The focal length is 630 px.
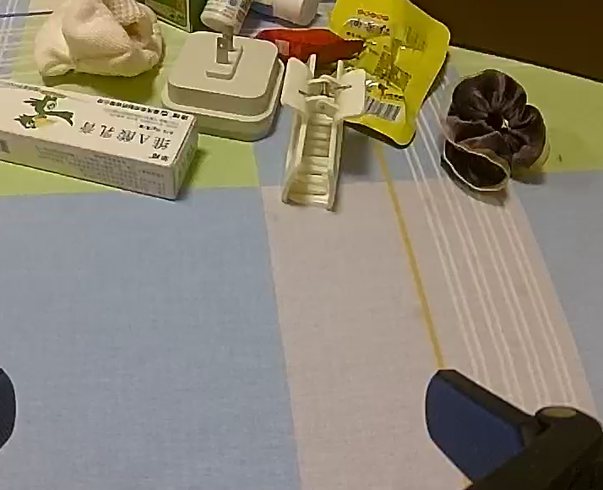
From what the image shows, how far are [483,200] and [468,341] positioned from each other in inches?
3.52

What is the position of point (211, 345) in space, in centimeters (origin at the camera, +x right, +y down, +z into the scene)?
(-3.9, 4.4, 27.5)

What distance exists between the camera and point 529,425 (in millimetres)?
101

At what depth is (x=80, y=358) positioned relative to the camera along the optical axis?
0.263 metres

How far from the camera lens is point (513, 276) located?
0.315 metres

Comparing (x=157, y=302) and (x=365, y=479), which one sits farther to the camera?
(x=157, y=302)

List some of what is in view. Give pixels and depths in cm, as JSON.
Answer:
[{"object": "dark scrunchie", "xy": [491, 127], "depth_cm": 32.9}, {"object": "white cloth", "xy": [96, 29], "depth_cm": 32.3}, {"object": "white ointment carton", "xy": [82, 142], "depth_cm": 29.9}, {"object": "yellow pouch", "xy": [391, 56], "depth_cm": 37.7}, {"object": "white charger block", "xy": [225, 84], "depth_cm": 33.2}, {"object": "white plastic clip", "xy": [317, 133], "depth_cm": 31.4}]

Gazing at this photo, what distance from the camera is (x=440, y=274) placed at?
31.0cm

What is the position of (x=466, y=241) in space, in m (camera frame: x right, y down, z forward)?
(0.087, -0.002, 0.324)

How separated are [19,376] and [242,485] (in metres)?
0.108

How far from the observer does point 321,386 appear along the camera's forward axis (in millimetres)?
270

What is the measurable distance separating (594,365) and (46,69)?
0.350 metres

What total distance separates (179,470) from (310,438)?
0.056 meters

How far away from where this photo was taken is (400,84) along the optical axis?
0.380m

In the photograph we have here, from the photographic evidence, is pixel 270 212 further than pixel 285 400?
Yes

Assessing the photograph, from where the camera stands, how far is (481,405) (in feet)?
0.387

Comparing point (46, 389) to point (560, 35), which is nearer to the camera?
point (46, 389)

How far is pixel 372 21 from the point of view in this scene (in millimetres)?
382
